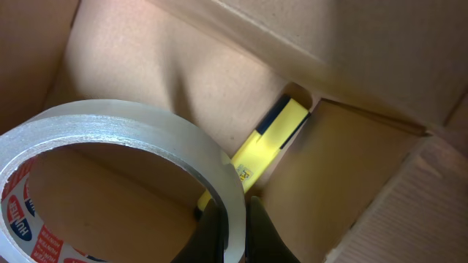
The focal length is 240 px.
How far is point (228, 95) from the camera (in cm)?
17.4
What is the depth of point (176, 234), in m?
0.168
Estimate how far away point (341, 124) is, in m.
0.130
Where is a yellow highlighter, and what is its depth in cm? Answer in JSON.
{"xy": [287, 116], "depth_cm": 16.4}
